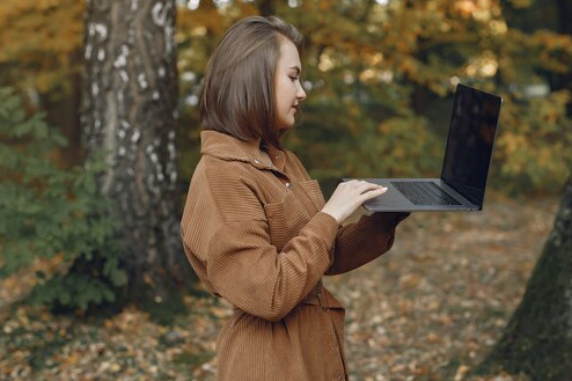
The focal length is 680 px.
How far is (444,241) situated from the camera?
25.5 feet

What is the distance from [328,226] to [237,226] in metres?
0.25

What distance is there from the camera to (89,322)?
16.0 feet

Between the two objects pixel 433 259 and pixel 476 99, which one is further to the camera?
pixel 433 259

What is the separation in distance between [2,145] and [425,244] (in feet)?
15.5

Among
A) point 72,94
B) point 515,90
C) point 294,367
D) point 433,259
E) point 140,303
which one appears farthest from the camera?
point 72,94

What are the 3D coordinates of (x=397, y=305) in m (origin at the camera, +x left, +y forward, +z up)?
(-0.94, 5.70, -0.96)

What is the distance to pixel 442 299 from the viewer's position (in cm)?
570

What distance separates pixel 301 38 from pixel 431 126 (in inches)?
343

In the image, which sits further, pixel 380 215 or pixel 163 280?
pixel 163 280

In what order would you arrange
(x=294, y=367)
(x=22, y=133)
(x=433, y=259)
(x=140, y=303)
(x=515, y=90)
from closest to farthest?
(x=294, y=367)
(x=22, y=133)
(x=140, y=303)
(x=433, y=259)
(x=515, y=90)

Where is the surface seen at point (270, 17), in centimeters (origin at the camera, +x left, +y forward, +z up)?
(5, 200, 51)

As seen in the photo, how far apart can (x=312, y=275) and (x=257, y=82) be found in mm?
559

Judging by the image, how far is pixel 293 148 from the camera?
8.08 m

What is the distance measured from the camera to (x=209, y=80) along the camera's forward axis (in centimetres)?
198

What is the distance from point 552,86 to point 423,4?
5.57 metres

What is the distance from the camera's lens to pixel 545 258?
3.76m

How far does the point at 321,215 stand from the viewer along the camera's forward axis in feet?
6.07

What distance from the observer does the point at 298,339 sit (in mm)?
2018

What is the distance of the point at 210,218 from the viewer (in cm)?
181

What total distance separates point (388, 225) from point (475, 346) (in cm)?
261

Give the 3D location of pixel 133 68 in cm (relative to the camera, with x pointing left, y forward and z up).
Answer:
(110, 486, 88)

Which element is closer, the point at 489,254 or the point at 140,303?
the point at 140,303
